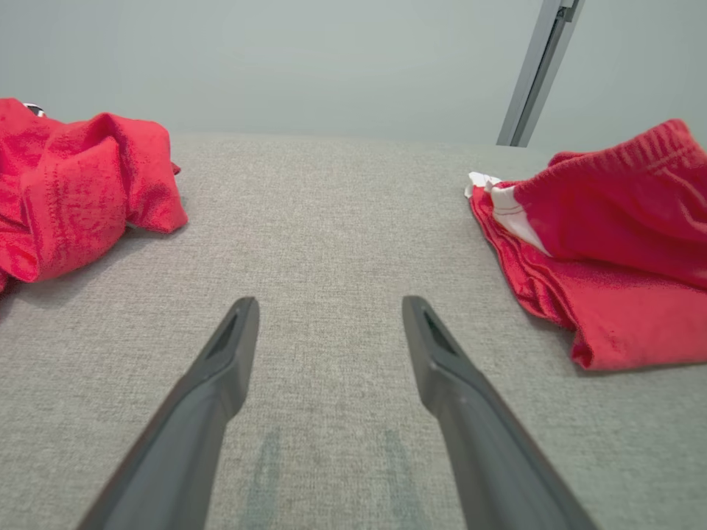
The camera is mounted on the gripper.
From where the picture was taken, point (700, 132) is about six hundred fifty millimetres away.
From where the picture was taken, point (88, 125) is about one hundred ninety-two millimetres away.
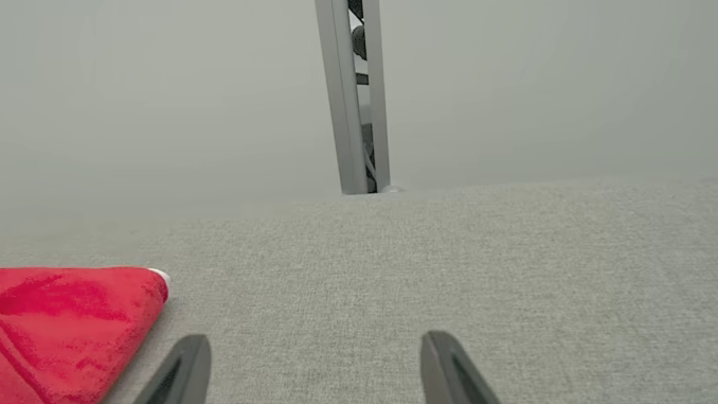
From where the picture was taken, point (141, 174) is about six hundred fifty-six millimetres away.
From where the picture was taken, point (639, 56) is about five hundred sixty-nine millimetres away.
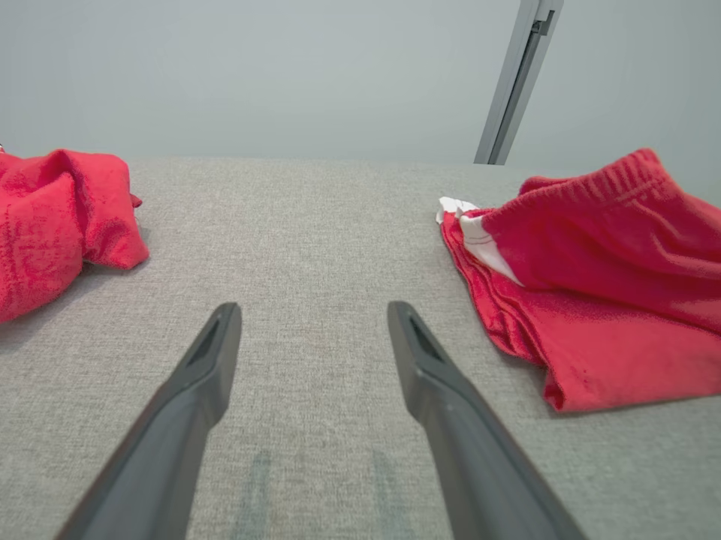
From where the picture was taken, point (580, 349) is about one hundred seventy-seven millimetres away.
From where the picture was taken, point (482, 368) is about one hundred eighty-seven millimetres away.
